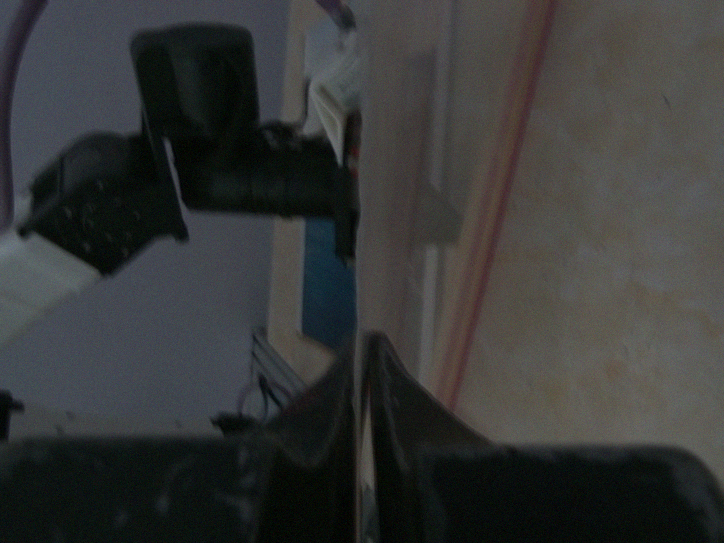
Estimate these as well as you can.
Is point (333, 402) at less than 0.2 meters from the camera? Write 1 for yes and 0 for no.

1

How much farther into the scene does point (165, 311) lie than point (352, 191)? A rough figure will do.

0.47 meters

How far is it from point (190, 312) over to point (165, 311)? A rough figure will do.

0.04 meters

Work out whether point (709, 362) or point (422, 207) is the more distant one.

Point (422, 207)

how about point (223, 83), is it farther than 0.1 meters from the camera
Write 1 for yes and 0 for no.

1

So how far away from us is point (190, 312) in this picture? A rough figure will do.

0.80 meters

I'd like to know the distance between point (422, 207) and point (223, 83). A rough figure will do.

0.18 meters

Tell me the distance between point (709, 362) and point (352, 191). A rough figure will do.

0.22 meters

